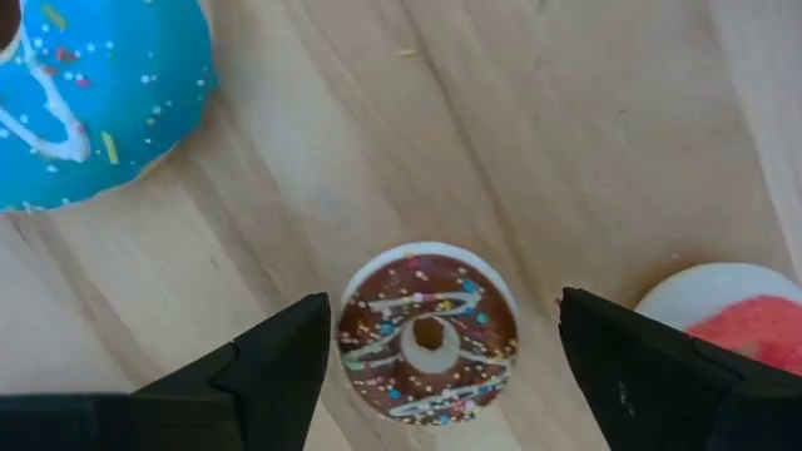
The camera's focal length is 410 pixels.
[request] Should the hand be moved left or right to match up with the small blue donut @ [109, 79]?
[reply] Left.
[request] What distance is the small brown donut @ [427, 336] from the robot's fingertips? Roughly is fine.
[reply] About 0.01 m.
